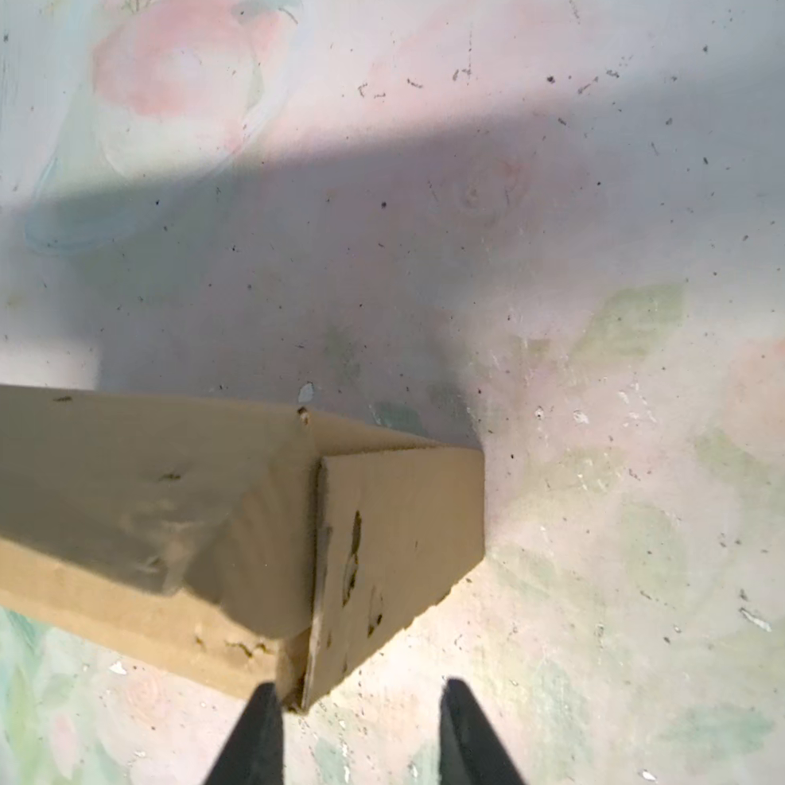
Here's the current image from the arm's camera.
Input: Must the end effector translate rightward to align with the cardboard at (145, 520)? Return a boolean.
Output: False
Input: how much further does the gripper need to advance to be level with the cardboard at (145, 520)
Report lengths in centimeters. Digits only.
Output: 2.8
